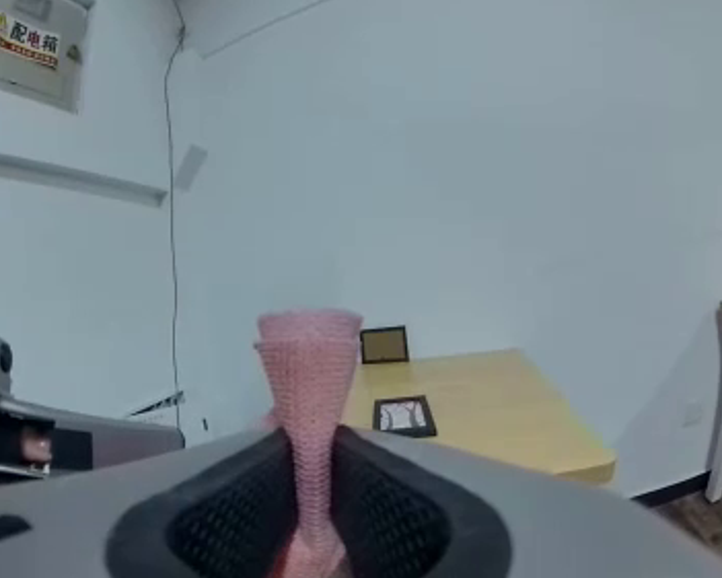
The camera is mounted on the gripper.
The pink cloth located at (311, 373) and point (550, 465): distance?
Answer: 17.9 in
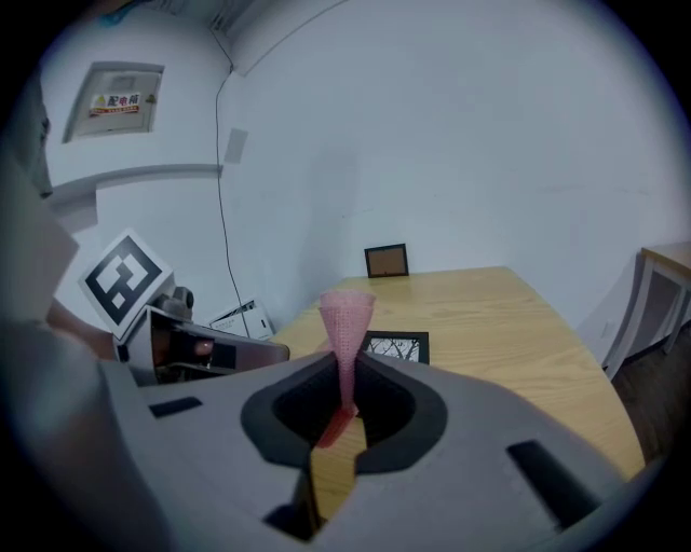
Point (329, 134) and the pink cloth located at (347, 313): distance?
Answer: 27.5 in
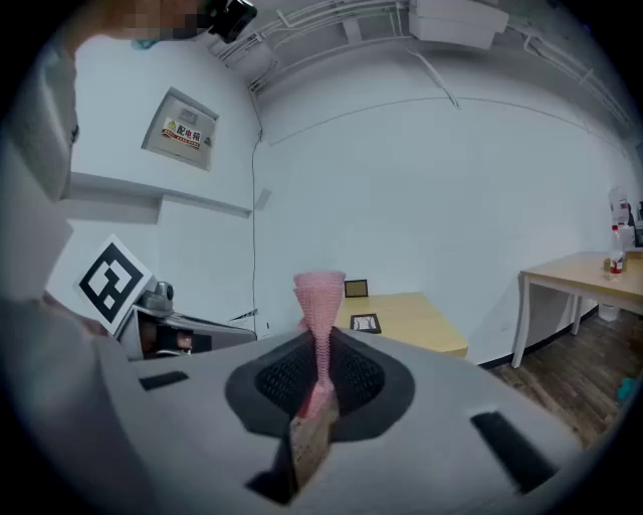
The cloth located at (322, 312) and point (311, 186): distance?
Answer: 45.1 in
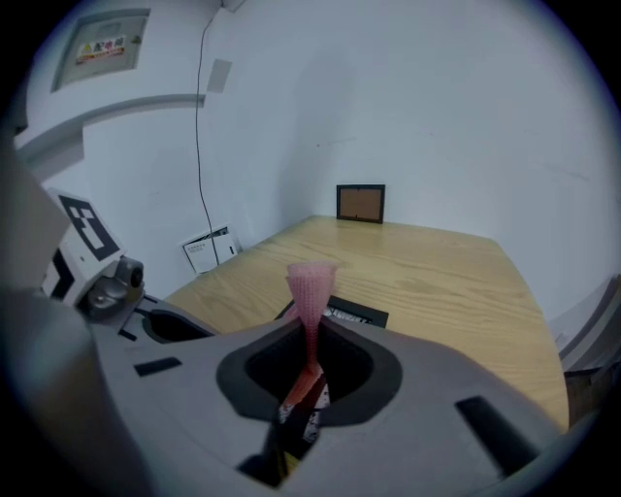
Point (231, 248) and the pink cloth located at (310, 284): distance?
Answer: 31.1 in
